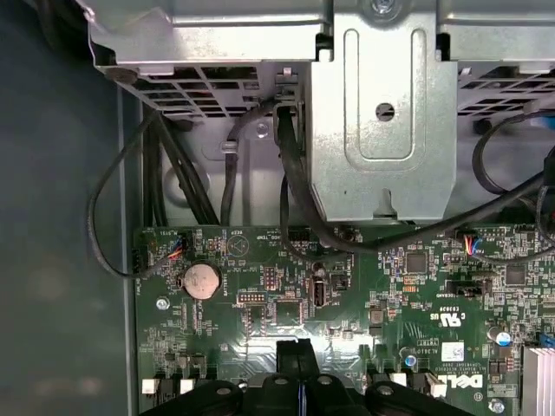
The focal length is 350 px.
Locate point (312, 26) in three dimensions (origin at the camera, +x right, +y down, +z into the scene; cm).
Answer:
(1.2, -6.1, 11.2)

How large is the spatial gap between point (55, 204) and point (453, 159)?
0.146 meters

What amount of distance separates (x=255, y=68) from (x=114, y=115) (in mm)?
96

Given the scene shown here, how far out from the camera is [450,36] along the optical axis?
112 mm

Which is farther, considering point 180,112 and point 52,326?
point 180,112

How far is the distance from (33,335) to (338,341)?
0.149 metres

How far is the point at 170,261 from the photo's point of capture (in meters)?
0.197

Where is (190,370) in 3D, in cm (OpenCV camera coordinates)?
(-5.0, 9.3, 19.9)

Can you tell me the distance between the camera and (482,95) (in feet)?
0.510

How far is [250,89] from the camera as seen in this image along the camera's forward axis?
0.145 meters

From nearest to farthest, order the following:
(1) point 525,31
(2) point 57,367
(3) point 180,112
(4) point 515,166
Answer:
1. (1) point 525,31
2. (2) point 57,367
3. (3) point 180,112
4. (4) point 515,166

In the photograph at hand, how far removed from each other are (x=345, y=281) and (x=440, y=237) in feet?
0.196

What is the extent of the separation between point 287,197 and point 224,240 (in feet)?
0.144

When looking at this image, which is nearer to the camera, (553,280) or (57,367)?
(57,367)

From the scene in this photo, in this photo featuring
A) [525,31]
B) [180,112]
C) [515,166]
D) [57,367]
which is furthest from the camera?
[515,166]

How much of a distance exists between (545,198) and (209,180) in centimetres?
19.9

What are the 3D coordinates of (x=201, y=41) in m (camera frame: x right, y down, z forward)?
(-0.024, -0.056, 0.113)

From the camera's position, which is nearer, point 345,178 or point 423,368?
point 345,178

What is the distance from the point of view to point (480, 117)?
20.0cm

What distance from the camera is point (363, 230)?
0.644 ft

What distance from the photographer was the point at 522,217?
0.667 feet

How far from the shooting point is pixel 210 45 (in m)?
0.113

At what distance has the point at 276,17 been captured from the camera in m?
0.112
